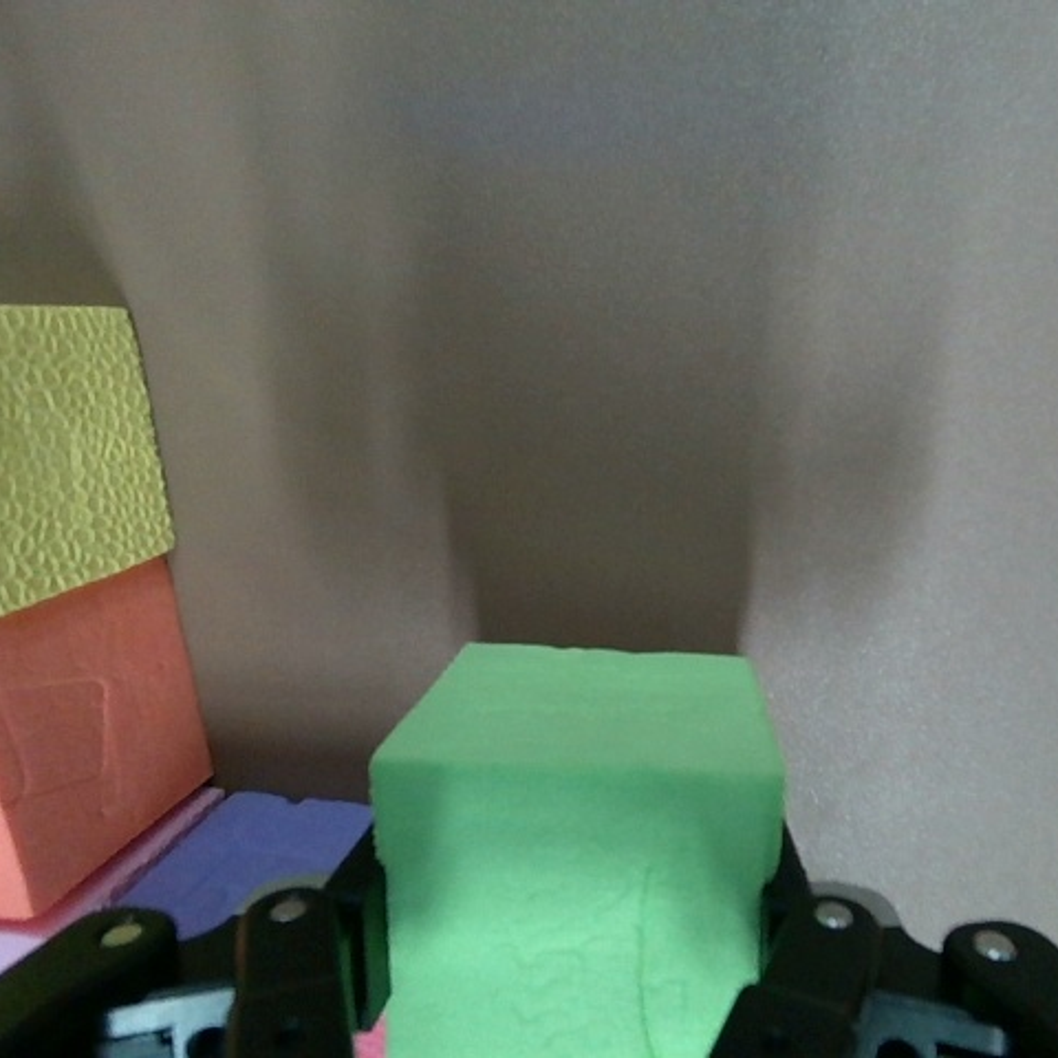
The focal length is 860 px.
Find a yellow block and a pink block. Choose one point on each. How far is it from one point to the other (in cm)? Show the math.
Yellow block: pixel (47, 501), depth ≈ 17.5 cm
Pink block: pixel (67, 743), depth ≈ 18.1 cm
Difference in the image plane ≈ 5.1 cm
Depth difference = 18.1 - 17.5 = 0.6 cm
Total distance = √(difference in the image plane² + depth difference²) = √(5.1² + 0.6²) = 5.1 cm
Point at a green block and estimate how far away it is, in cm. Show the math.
Location: (580, 803)
Edge pixels: (380, 850), (776, 850)
Apparent span = 776 - 380 = 396 px
True span ≈ 5.7 cm
Distance = focal length · true span / apparent span = 860 · 5.7 / 396 = 12.4 cm
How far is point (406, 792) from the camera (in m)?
0.121
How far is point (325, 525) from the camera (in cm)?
20.4
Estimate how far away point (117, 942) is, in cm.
10.3
